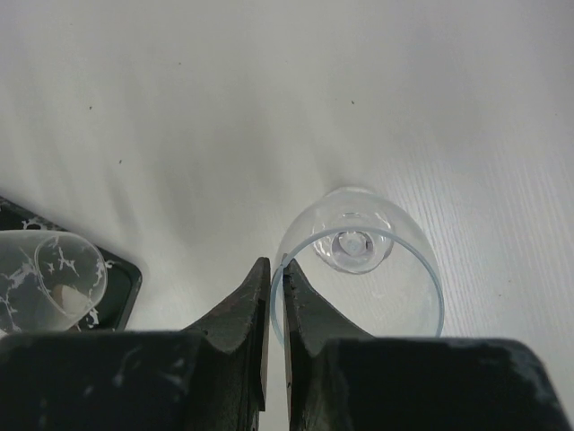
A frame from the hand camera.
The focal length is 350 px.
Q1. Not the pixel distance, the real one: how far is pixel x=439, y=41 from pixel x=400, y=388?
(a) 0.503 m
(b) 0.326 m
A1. b

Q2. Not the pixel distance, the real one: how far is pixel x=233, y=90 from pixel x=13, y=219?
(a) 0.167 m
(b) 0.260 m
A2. b

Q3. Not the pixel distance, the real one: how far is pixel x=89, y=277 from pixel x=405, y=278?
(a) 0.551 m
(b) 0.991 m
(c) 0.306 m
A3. c

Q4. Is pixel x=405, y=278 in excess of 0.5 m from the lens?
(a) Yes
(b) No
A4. b

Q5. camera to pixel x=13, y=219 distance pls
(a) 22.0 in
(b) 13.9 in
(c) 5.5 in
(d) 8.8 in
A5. b

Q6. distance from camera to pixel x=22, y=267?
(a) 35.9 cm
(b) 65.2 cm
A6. a

